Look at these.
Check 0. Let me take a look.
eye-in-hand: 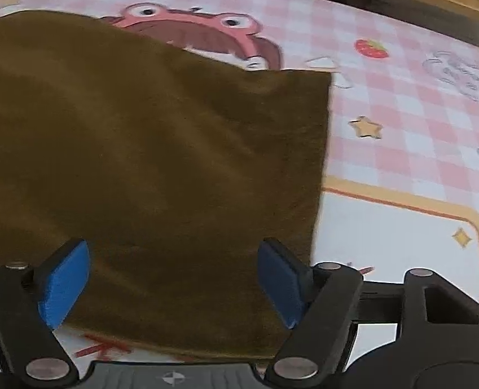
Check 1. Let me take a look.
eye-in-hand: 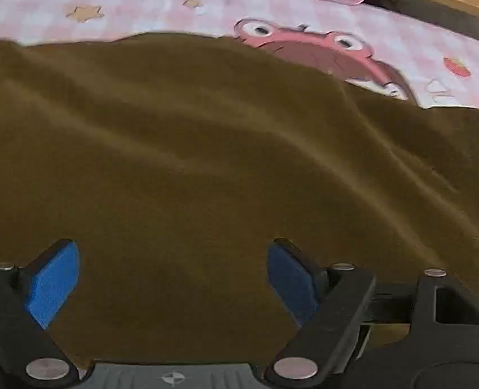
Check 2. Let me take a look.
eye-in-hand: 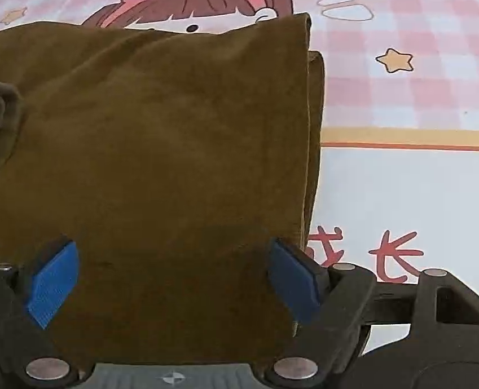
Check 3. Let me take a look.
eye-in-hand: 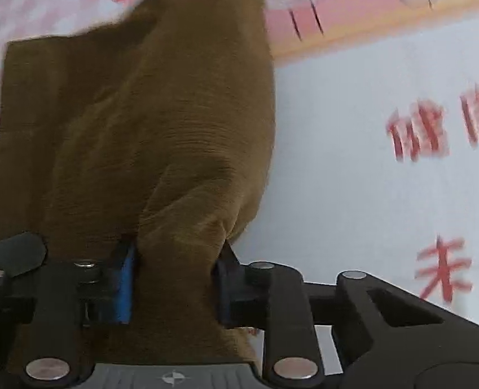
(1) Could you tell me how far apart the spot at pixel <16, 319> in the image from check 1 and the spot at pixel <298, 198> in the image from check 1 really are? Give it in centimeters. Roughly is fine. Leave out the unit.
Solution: 18
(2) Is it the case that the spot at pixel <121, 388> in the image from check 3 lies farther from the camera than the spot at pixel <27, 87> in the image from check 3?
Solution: no
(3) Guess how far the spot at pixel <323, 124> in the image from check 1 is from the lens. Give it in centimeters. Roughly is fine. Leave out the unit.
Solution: 26
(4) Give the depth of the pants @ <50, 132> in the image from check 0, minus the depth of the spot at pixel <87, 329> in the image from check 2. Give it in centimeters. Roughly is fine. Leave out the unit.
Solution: 8
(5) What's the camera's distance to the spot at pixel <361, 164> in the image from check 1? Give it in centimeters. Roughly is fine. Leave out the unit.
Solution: 25
